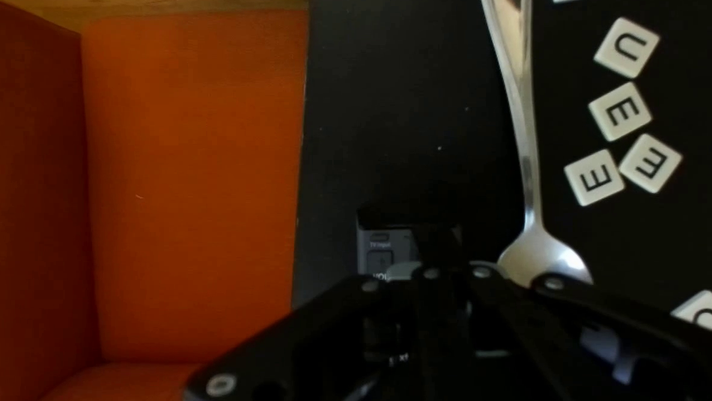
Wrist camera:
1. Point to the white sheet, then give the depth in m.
not in this picture
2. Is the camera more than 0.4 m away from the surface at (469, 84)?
no
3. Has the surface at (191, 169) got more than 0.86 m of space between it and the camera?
no
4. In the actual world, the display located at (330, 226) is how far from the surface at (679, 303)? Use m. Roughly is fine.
not in the image
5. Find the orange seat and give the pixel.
(194, 162)
